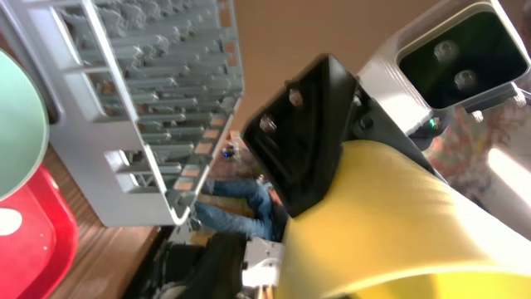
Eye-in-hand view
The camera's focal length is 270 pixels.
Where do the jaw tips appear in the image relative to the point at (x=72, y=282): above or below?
above

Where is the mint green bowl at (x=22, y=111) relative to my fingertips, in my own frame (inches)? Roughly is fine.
8in to the left, 0in up, 5in forward

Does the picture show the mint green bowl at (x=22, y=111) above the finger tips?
yes

